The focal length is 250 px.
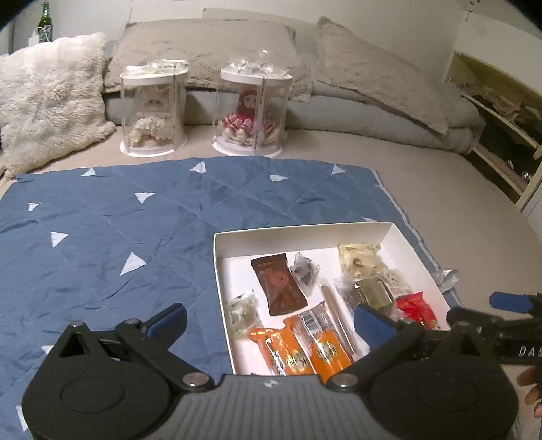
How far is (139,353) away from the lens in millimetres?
69

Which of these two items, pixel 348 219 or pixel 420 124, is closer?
pixel 348 219

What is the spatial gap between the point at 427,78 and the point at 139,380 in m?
1.634

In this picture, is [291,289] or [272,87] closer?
[291,289]

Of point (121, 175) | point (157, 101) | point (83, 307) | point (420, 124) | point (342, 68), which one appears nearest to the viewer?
point (83, 307)

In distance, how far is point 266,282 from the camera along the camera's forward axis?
0.353 m

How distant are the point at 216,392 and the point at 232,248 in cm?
32.3

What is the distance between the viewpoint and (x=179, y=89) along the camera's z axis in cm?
51.9

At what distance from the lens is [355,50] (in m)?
0.779

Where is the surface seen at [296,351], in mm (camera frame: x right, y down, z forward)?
(29, 119, 270)

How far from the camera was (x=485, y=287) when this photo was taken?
1.463 feet

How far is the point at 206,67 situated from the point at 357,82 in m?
0.563

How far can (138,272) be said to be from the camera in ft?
1.107

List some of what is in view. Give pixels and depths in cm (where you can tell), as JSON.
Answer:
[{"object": "white shallow box", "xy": [305, 233], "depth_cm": 39.7}, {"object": "fluffy cushion", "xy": [47, 98]}, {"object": "pale bag", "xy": [358, 259], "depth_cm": 37.9}, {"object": "brown pouch", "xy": [279, 284], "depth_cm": 35.1}, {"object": "green bottle", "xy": [46, 18]}, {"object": "red packet", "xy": [415, 306], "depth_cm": 34.2}]

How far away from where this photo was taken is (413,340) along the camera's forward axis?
0.074m

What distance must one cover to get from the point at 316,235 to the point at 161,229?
0.845ft

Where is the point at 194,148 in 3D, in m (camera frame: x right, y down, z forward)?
(-0.213, -0.274, 0.641)

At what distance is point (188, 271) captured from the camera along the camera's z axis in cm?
35.4
